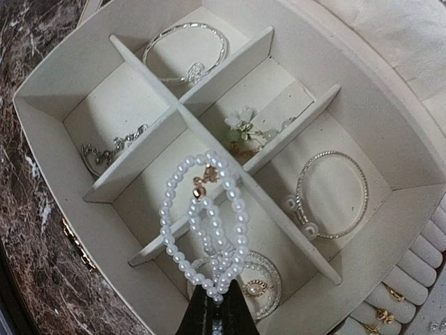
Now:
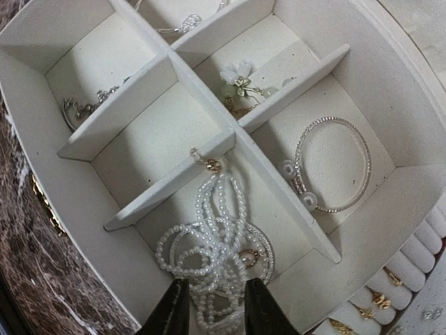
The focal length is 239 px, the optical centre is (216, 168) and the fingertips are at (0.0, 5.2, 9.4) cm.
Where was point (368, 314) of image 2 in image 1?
[373, 329]
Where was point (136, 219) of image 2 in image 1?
[156, 254]
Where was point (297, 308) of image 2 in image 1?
[305, 327]
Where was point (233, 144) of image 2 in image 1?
[240, 185]
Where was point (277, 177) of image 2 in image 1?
[279, 213]
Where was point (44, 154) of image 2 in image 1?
[72, 200]
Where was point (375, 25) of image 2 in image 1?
[361, 67]
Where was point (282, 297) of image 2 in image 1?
[290, 318]
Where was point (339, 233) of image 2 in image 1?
[341, 256]
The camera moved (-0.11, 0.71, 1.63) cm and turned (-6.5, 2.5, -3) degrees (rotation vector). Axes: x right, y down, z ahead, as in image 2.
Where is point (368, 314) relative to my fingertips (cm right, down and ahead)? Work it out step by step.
Match in image 1: (373, 329)
Lens distortion: too large to triangulate
Estimated depth ≈ 11.3 cm
Right of the camera ≈ 9.8 cm
Down from the camera ≈ 9.5 cm
Offset = (right, down, depth) − fingertips = (9.8, 9.5, 11.3) − (0.0, 5.2, 9.4) = (9.8, 4.3, 1.9) cm
Would the fingertips close on that exact spot? no
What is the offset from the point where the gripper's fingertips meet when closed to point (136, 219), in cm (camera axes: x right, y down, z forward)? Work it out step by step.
Match in image 1: (156, 254)
Lens distortion: small
With the camera's turn undone = (156, 254) rotated by (6.5, -2.5, 3) degrees = (143, 222)
Parallax in x = 143 − 136 = 7 px, too small to triangulate
Estimated depth ≈ 13.3 cm
Right of the camera ≈ -4.7 cm
Down from the camera ≈ 3.0 cm
Offset = (right, down, depth) − fingertips = (-4.7, 3.0, 13.3) − (0.0, 5.2, 9.4) = (-4.7, -2.2, 3.9) cm
Would the fingertips close on that exact spot? no
